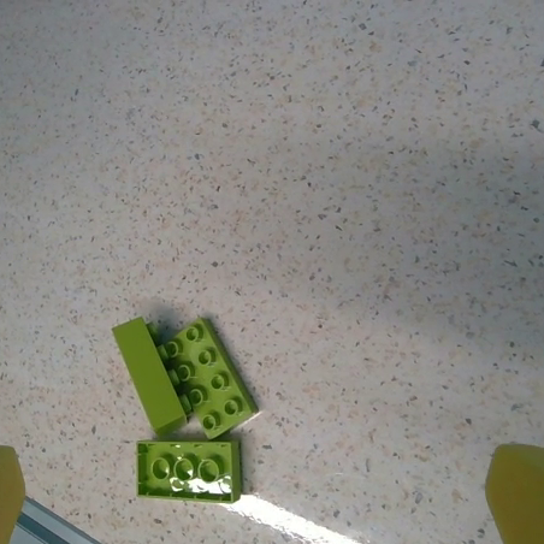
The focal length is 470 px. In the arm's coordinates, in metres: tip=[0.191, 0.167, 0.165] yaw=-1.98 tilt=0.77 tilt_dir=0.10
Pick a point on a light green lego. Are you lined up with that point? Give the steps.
Light green lego: pixel (167, 408)
Spot straight below the gripper: (388, 417)
Offset right in the image ≈ -0.110 m
Offset up in the image ≈ 0.005 m
Image right, in the arm's axes = (cos(yaw), sin(yaw)) = (cos(-1.98), sin(-1.98)) = (-0.398, -0.917)
Image up, in the arm's axes = (-sin(yaw), cos(yaw)) = (0.917, -0.398)
Move = offset right × image right + offset up × image up = -0.110 × (-0.398, -0.917) + 0.005 × (0.917, -0.398) = (0.048, 0.099) m
Goal = tip + move = (0.191, 0.167) + (0.048, 0.099) = (0.239, 0.266) m
Distance to move = √(0.048² + 0.099²) = 0.110 m
Lined up (within 0.02 m)? 0.110 ≥ 0.02, so no
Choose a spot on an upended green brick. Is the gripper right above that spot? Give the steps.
Upended green brick: pixel (176, 469)
Spot straight below the gripper: (388, 417)
Offset right in the image ≈ -0.116 m
Offset up in the image ≈ -0.031 m
Image right, in the arm's axes = (cos(yaw), sin(yaw)) = (cos(-1.98), sin(-1.98)) = (-0.398, -0.917)
Image up, in the arm's axes = (-sin(yaw), cos(yaw)) = (0.917, -0.398)
Move = offset right × image right + offset up × image up = -0.116 × (-0.398, -0.917) + (-0.031) × (0.917, -0.398) = (0.018, 0.119) m
Goal = tip + move = (0.191, 0.167) + (0.018, 0.119) = (0.209, 0.286) m
Distance to move = √(0.018² + 0.119²) = 0.120 m
Lined up (within 0.02 m)? 0.120 ≥ 0.02, so no
